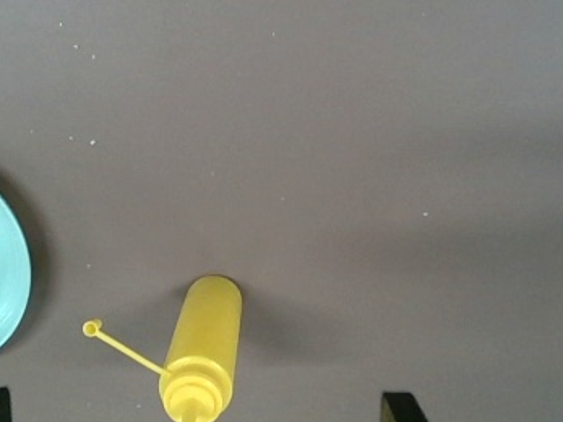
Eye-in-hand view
Query: What depth would a depth sensor at the camera report for point (x=23, y=370)?
Result: It's 22.1 in away.
Query: how far apart point (x=498, y=124) and point (x=23, y=370)
Result: Approximately 18.0 in.
Query: Are the camera and point (x=498, y=124) separated by more than 27 in?
Result: nope
Query: How far is point (x=479, y=236) from where the picture was taken?
Result: Its depth is about 20.4 in.
Query: What is the true 3D distance from point (x=354, y=416) to point (x=294, y=15)?
Result: Estimated: 13.7 in.
